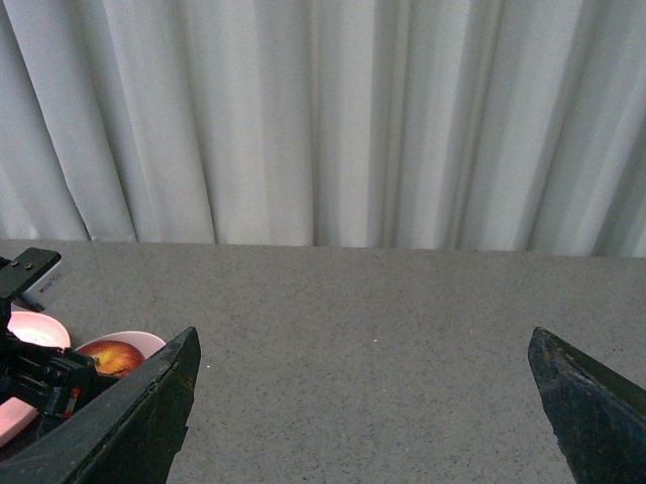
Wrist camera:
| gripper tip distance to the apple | 405 millimetres |
